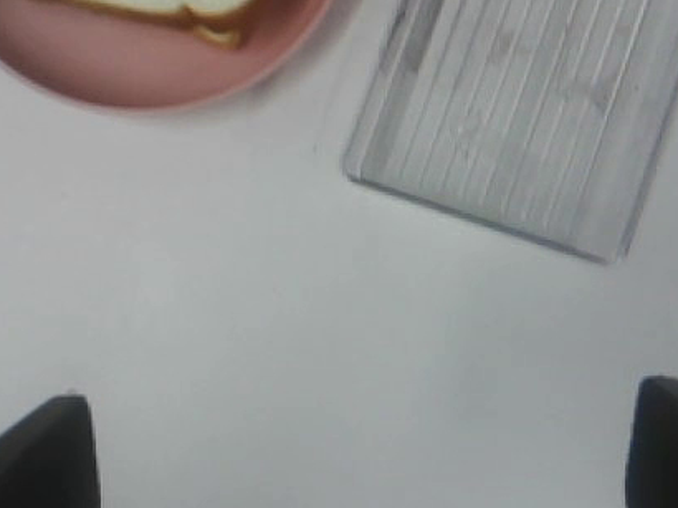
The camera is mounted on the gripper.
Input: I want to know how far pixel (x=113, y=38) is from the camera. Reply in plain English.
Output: 40.1 centimeters from the camera.
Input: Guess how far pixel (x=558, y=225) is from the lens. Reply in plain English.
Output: The camera is 40.1 centimeters from pixel (x=558, y=225).
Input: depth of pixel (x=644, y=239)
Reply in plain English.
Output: Around 39.9 centimeters.
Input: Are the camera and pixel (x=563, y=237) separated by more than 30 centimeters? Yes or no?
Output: yes
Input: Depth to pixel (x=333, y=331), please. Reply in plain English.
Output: It's about 40.1 centimeters away.
